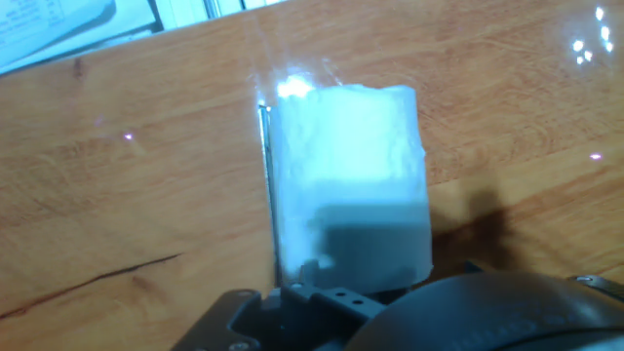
Query: What's the 3D distance the spot at (x=209, y=127) to the spot at (x=172, y=120)? Reply in plain English.
Result: Straight-line distance, the spot at (x=209, y=127) to the spot at (x=172, y=120): 0.029 m.
Query: What's the depth to the spot at (x=194, y=184)? Answer in a sentence.
Result: Seen from the camera, the spot at (x=194, y=184) lies at a depth of 0.339 m.
Query: how far apart the spot at (x=541, y=163) and the spot at (x=194, y=184)
Answer in a sentence.
Result: The real-world distance between the spot at (x=541, y=163) and the spot at (x=194, y=184) is approximately 0.268 m.
Query: Estimate the distance from the camera to the spot at (x=172, y=120). Answer in a sentence.
Result: The distance between the camera and the spot at (x=172, y=120) comes out to 0.338 m.
Query: How far back from the lens is the spot at (x=589, y=263)? Answer in a sentence.
Result: The spot at (x=589, y=263) is at a depth of 0.346 m.
